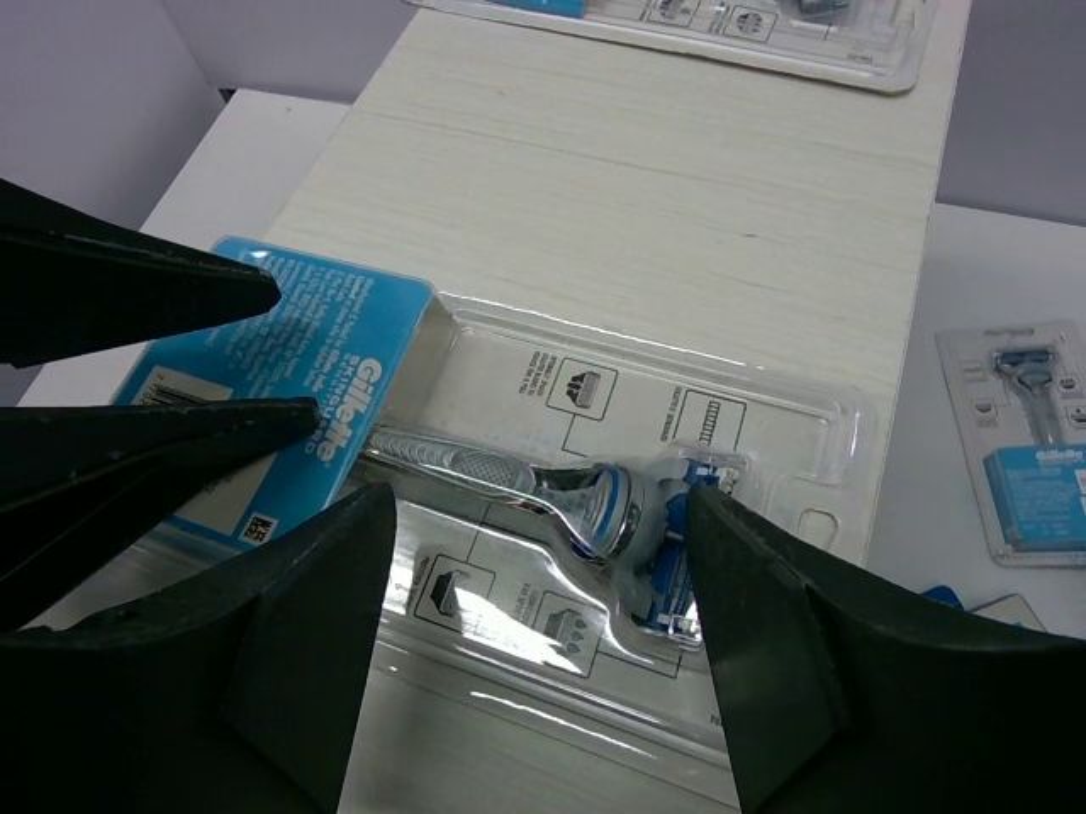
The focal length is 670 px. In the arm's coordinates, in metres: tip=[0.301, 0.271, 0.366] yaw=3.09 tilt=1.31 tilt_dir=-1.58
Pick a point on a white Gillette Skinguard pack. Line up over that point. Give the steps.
White Gillette Skinguard pack: pixel (540, 445)
Going straight down, the gripper lands at: (528, 492)
Error right in the image ≈ 0.000 m
Error up in the image ≈ 0.019 m
Image right, in the arm's axes = (cos(yaw), sin(yaw)) = (cos(3.09), sin(3.09)) = (-0.999, 0.052)
Image up, in the arm's axes = (-sin(yaw), cos(yaw)) = (-0.052, -0.999)
Move = error right × image right + error up × image up = 0.000 × (-0.999, 0.052) + 0.019 × (-0.052, -0.999) = (-0.001, -0.019) m
New position = tip + move = (0.301, 0.271) + (-0.001, -0.019) = (0.300, 0.252) m
Distance to move = √((-0.001)² + (-0.019)²) = 0.019 m
Lined up to begin with (within 0.02 m)? 0.019 < 0.02, so yes
